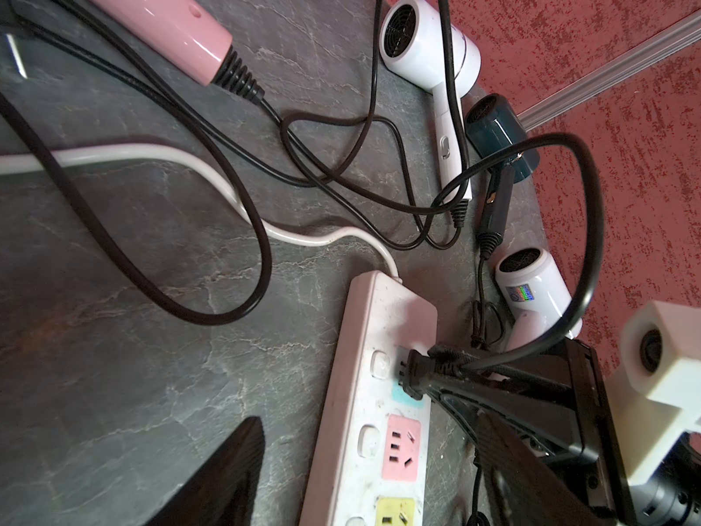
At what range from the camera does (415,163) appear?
331 mm

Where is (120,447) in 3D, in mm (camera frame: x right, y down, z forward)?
(-98, 74, 134)

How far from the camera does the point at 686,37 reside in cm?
47.4

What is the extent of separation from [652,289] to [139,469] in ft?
2.50

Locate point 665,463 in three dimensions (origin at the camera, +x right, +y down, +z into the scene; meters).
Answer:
(0.186, 0.111, 0.161)

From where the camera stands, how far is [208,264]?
0.17 metres

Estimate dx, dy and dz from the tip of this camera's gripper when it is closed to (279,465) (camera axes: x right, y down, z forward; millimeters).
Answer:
(-46, 58, 76)

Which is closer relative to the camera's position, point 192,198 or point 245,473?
point 245,473

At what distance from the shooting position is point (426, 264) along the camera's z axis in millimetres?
304

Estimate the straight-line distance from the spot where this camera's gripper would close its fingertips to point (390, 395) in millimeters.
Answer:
106

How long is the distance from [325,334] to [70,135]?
0.17 meters

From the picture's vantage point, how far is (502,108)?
0.39 meters

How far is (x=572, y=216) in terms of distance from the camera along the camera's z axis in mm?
615

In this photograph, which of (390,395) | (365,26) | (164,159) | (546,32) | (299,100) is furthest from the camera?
(546,32)

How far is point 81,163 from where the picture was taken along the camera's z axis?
143mm

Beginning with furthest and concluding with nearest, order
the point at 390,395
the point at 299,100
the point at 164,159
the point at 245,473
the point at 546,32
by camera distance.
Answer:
the point at 546,32 → the point at 299,100 → the point at 390,395 → the point at 164,159 → the point at 245,473

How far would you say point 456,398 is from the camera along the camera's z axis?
0.17 metres

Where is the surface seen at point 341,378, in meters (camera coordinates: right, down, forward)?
(-0.005, 0.068, 0.188)

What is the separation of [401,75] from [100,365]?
35.2 centimetres

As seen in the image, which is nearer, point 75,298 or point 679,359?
point 679,359

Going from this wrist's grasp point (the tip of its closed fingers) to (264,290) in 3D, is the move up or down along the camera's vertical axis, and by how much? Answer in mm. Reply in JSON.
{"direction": "up", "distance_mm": 35}

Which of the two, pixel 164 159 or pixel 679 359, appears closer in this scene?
pixel 679 359

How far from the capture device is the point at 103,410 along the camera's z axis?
0.13 metres

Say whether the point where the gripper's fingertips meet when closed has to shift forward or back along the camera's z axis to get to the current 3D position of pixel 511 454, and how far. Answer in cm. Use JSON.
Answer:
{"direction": "back", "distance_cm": 2.3}

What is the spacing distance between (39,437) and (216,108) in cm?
17.4

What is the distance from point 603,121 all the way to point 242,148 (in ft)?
2.42

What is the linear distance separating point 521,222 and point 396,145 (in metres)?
0.34
